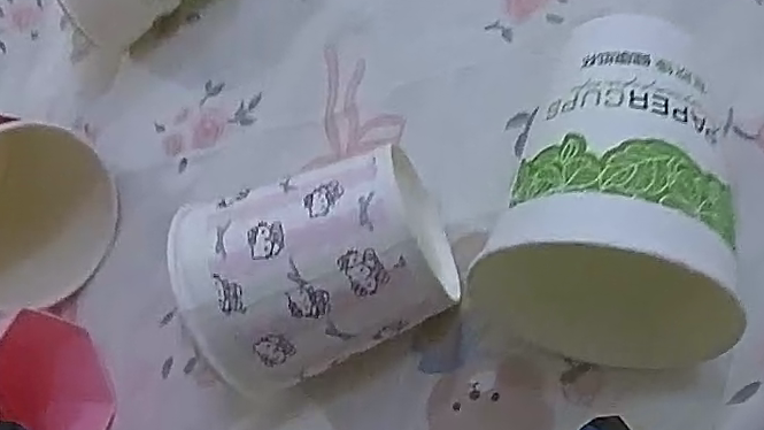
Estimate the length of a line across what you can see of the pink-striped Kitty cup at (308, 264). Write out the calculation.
Real size ≈ 5.7 cm
Opposite edges: (280, 179), (342, 362)
Size in pixels = √((342 - 280)² + (362 - 179)²) = 193 px
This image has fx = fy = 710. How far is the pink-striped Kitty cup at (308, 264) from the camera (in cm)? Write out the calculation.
Depth = focal length · real size / size in pixels = 710 · 5.7 / 193 = 21.0 cm
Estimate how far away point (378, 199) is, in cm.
19.2
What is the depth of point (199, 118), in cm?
31.9
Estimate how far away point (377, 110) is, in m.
0.270
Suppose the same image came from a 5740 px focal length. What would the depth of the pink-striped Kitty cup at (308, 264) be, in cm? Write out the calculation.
Depth = focal length · real size / size in pixels = 5740 · 5.7 / 193 = 169.5 cm
